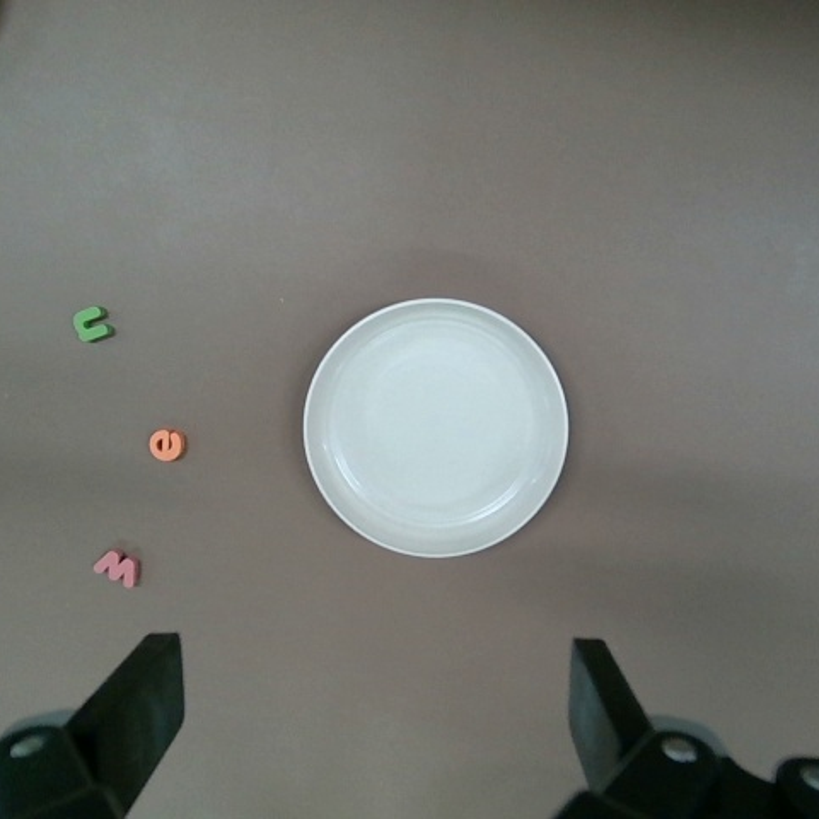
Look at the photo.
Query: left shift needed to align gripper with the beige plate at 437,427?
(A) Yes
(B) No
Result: (B)
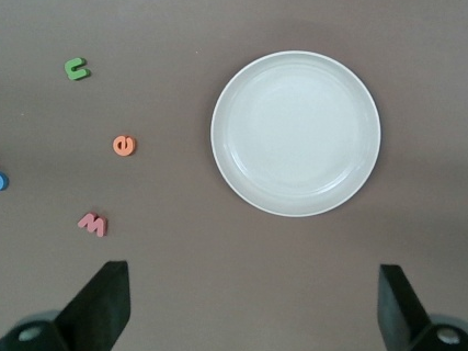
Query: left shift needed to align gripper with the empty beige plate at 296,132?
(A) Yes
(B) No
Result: (B)
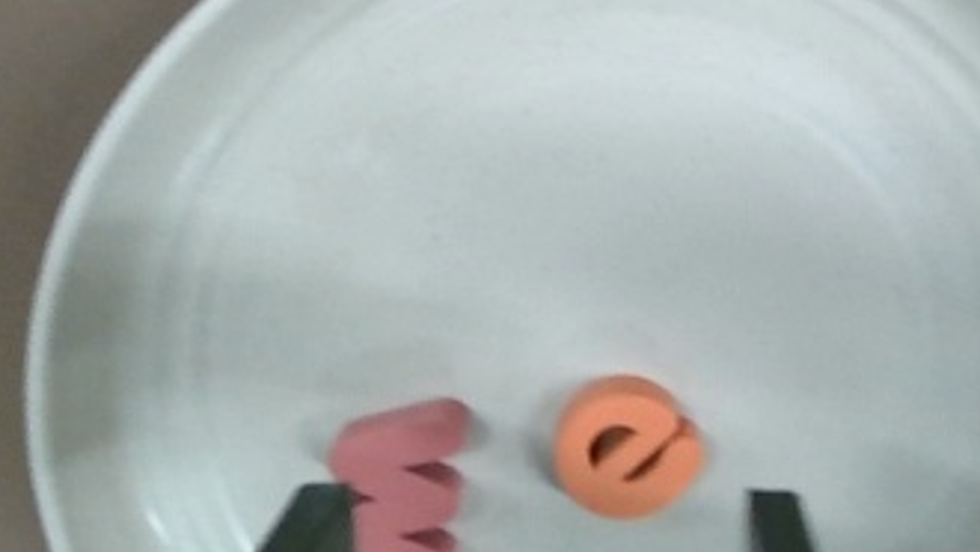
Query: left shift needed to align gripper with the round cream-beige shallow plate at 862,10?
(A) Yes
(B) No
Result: (B)
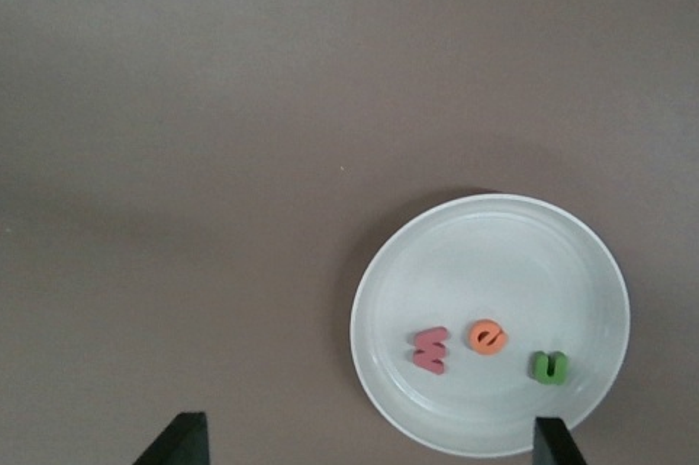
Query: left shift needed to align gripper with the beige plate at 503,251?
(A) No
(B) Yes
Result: (A)
